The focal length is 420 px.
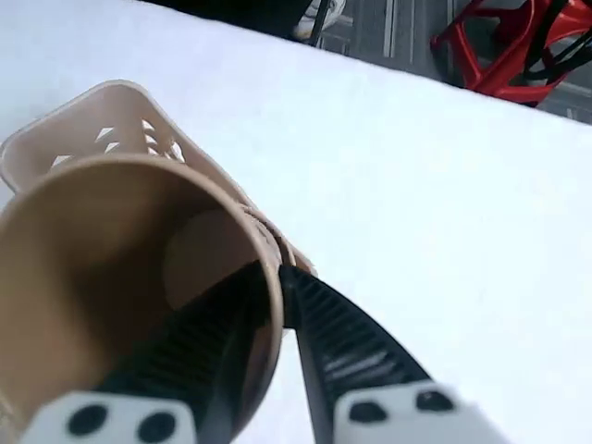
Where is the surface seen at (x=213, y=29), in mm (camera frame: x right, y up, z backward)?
(-90, 189, -410)

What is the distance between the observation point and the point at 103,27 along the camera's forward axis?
0.389 metres

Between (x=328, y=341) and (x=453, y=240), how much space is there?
0.317 meters

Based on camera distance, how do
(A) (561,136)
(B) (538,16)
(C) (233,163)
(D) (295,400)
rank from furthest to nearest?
1. (B) (538,16)
2. (A) (561,136)
3. (C) (233,163)
4. (D) (295,400)

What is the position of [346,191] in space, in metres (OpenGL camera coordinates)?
(0.038, 0.029, -0.382)

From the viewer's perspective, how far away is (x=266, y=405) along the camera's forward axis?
12.37 inches

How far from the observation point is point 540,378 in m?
0.359

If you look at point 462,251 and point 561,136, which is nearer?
point 462,251

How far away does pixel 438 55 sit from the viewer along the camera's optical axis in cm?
130.7

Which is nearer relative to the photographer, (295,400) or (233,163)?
(295,400)

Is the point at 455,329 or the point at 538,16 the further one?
the point at 538,16

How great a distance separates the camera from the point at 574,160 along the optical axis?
17.36 inches

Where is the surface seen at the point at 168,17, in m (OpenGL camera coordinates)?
(-0.132, 0.199, -0.405)

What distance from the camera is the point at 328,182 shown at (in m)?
0.382

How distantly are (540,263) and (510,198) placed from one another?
6.7 cm

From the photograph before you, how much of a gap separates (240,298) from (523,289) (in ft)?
1.138

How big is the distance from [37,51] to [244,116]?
0.190m

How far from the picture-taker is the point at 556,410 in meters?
0.352

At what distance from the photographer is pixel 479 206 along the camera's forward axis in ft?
1.321

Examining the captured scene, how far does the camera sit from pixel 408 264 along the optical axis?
1.216ft

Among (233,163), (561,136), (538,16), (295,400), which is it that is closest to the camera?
(295,400)

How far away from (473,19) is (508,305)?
4.172 ft

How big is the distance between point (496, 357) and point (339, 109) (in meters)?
0.265
